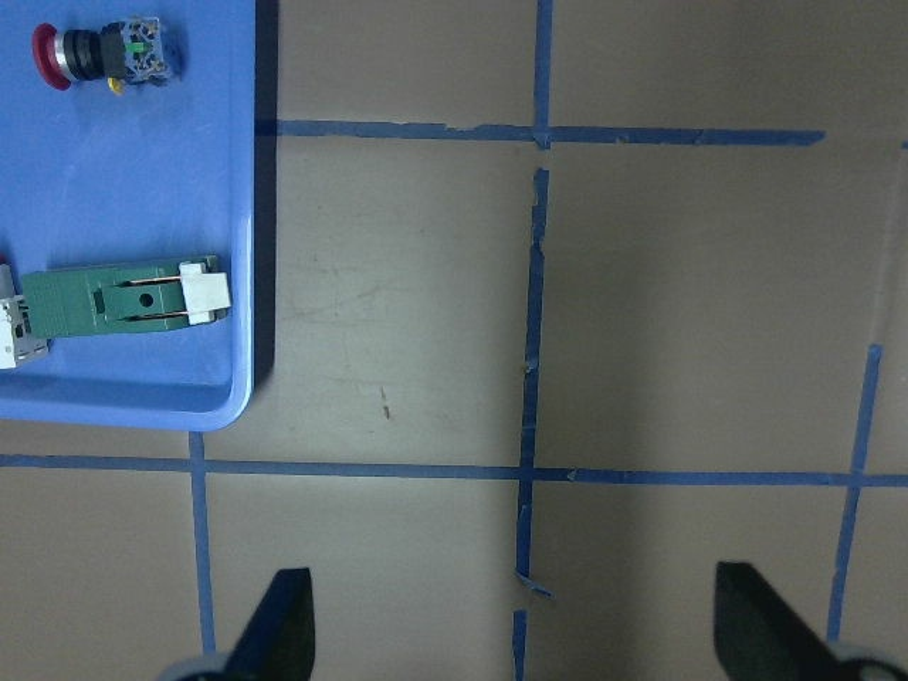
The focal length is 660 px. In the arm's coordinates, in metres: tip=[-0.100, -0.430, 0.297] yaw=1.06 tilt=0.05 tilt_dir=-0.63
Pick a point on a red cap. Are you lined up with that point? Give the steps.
Red cap: pixel (43, 39)
Where the gripper would land: (481, 352)
Gap right in the picture ≈ -0.259 m
Gap up in the picture ≈ 0.204 m
Picture right, in the arm's axes = (cos(yaw), sin(yaw)) = (cos(1.06), sin(1.06)) = (0.489, 0.872)
Picture up, in the arm's axes = (-sin(yaw), cos(yaw)) = (-0.872, 0.489)
Move = gap right · picture right + gap up · picture up = -0.259 · (0.489, 0.872) + 0.204 · (-0.872, 0.489) = (-0.305, -0.126) m
Target = tip + move = (-0.100, -0.430) + (-0.305, -0.126) = (-0.405, -0.556) m
Distance to move = √((-0.305)² + (-0.126)²) = 0.330 m
Lined up (within 0.02 m)? 0.330 ≥ 0.02, so no
